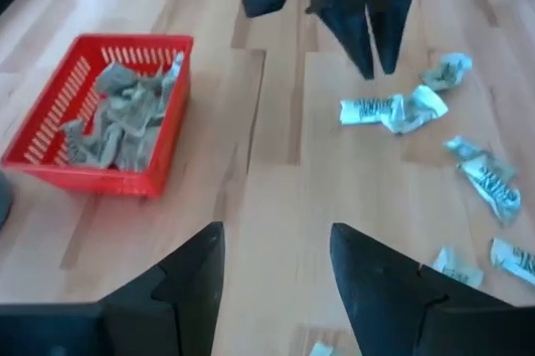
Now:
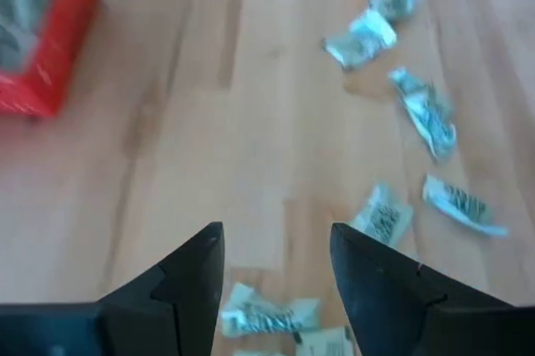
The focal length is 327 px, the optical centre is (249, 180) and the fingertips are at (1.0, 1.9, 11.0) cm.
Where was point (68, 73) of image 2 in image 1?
[170, 161]
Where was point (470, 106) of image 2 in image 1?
[533, 169]
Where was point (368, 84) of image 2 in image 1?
[424, 152]
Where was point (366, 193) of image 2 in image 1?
[433, 256]
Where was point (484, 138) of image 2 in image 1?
out of view
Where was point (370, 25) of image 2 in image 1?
[422, 98]
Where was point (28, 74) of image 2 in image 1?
[149, 171]
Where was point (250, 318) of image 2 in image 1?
out of view
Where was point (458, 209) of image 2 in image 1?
[530, 273]
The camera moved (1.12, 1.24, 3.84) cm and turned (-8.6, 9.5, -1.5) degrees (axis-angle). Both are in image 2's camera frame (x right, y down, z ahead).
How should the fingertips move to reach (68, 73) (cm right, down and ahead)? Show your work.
Same point in image 1: (170, 161)
Lens distortion: small
Without the rotation = (170, 161) rotated by (8.6, -9.5, 1.5) degrees = (108, 105)
Shift in x = 108 - 68 = 40 px
Pixels from centre = 108 - 249 = -141 px
Depth = (focal length * move right - pixels from centre * move ahead) / shift = (327 * 1.12 - (-141) * 3.84) / 40 = (366.24 - (-541.44)) / 40 = 907.68 / 40 = 22.7 cm
Right of the camera ≈ -12.7 cm
Down from the camera ≈ -7.5 cm
From the fingertips = (right, down, depth) - fingertips = (-12.7, -7.5, 22.7) - (1.0, 1.9, 11.0) = (-13.7, -9.4, 11.7) cm
If I closed now, would that point be between the fingertips? no
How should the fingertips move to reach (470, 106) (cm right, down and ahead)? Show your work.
Same point in image 1: (533, 169)
Lens distortion: small
Without the rotation = (533, 169) rotated by (8.6, -9.5, 1.5) degrees = (453, 129)
Shift in y = 129 - 106 = 23 px
Pixels from centre = 129 - 180 = -51 px
Depth = (focal length * move down - pixels from centre * move ahead) / shift = (327 * 1.24 - (-51) * 3.84) / 23 = (405.48 - (-195.84)) / 23 = 601.32 / 23 = 26.1 cm
Right of the camera ≈ 17.9 cm
Down from the camera ≈ -6.0 cm
From the fingertips = (right, down, depth) - fingertips = (17.9, -6.0, 26.1) - (1.0, 1.9, 11.0) = (16.9, -7.9, 15.1) cm
If I closed now, would that point be between the fingertips? no
